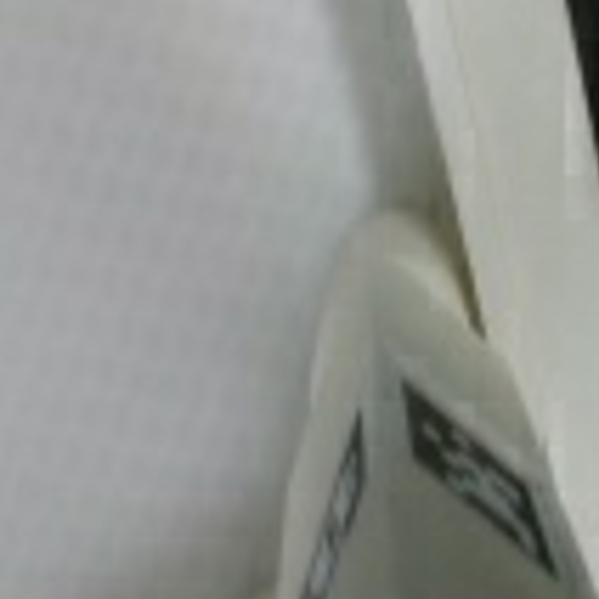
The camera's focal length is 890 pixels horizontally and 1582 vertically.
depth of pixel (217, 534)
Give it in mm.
207 millimeters.

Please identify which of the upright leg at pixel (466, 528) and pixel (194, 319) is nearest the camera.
The upright leg at pixel (466, 528).

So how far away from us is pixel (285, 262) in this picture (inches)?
7.8 inches.

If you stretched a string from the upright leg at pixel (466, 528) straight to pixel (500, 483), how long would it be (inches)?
0.8 inches.

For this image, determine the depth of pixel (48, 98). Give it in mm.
197 millimeters.

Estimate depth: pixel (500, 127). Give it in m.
0.164 meters.

